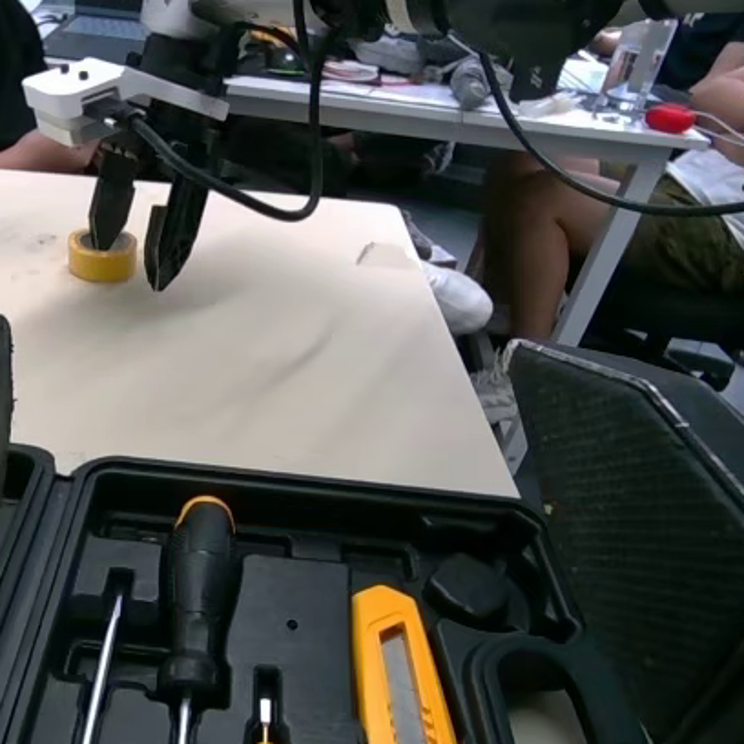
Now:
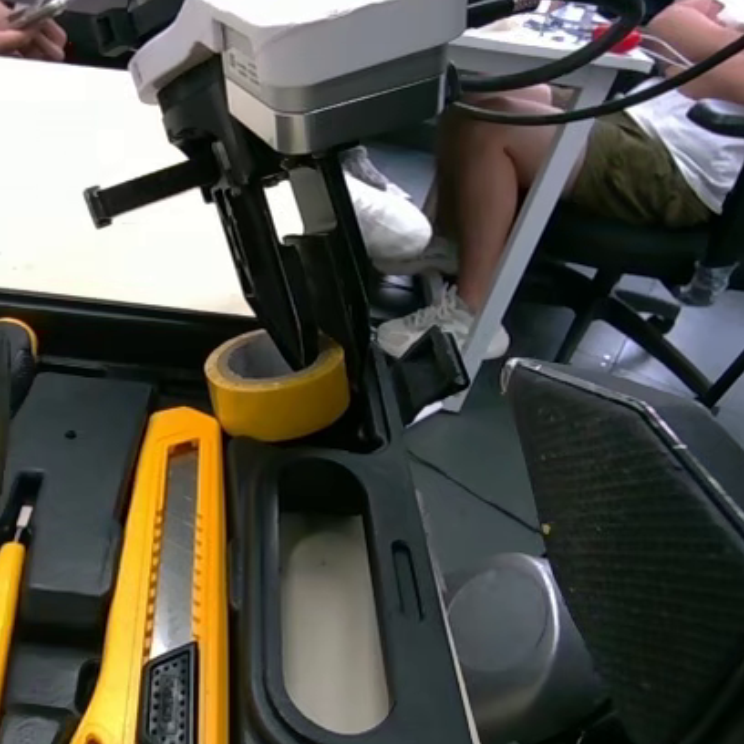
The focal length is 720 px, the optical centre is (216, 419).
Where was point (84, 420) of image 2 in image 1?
[299, 607]
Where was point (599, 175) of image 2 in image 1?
[651, 243]
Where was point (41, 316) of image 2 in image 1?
[233, 492]
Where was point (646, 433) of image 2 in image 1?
on the gripper
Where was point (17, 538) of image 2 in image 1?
[266, 737]
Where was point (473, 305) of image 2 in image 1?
hidden
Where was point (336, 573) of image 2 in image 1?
out of view
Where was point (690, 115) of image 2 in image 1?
out of view
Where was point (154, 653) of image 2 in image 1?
out of view
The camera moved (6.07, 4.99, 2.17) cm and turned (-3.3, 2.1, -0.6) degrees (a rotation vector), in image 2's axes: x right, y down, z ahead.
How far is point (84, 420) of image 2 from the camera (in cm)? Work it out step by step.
Match in image 1: (299, 607)
Lens distortion: small
Corrected for the turn = (299, 607) rotated by (3.3, -2.1, 0.6) degrees = (270, 563)
Parallax in x = 270 - 84 = 186 px
Pixels from centre = 270 - 216 = 54 px
Depth = (focal length * move right - pixels from centre * move ahead) / parallax = (720 * 6.07 - 54 * 2.17) / 186 = (4370.4 - 117.18) / 186 = 4253.22 / 186 = 22.9 cm
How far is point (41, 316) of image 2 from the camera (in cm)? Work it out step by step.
Match in image 1: (233, 492)
Lens distortion: small
Corrected for the turn = (233, 492) rotated by (3.3, -2.1, 0.6) degrees = (206, 450)
Parallax in x = 206 - 41 = 165 px
Pixels from centre = 206 - 216 = -10 px
Depth = (focal length * move right - pixels from centre * move ahead) / parallax = (720 * 6.07 - (-10) * 2.17) / 165 = (4370.4 - (-21.7)) / 165 = 4392.1 / 165 = 26.6 cm
